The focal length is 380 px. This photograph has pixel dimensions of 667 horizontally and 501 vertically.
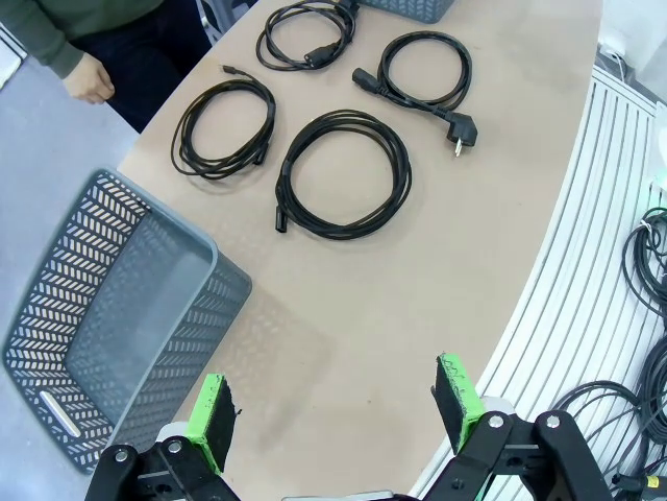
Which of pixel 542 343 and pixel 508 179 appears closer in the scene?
pixel 508 179

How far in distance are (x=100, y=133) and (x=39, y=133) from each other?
616mm

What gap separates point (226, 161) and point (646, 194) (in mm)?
761

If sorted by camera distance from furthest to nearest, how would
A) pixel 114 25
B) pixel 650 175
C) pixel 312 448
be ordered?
pixel 650 175 > pixel 114 25 > pixel 312 448

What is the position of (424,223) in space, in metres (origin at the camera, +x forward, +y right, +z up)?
(0.439, 0.101, 0.055)

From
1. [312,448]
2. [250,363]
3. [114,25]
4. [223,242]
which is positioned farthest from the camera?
[114,25]

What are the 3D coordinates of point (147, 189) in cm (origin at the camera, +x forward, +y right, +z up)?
(49.3, -28.2, 11.7)

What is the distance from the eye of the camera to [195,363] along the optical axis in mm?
396

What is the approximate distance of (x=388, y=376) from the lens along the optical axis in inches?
15.98

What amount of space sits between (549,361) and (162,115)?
0.74 m

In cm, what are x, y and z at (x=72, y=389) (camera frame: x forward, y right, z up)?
(41.0, -37.1, -16.6)

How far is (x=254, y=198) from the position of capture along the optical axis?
0.47 metres

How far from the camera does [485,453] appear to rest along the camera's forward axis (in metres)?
0.08

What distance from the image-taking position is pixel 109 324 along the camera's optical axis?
45.1 cm

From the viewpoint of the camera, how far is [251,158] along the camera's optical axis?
0.46m

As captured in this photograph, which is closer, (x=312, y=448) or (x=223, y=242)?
(x=312, y=448)

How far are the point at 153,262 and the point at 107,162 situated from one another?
56.77 inches

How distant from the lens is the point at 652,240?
0.53 m

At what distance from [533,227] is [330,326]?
277mm

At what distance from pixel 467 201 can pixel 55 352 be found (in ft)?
1.97

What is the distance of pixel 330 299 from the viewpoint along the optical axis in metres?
0.43

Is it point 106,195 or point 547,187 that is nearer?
point 106,195

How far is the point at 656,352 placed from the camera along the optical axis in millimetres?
486
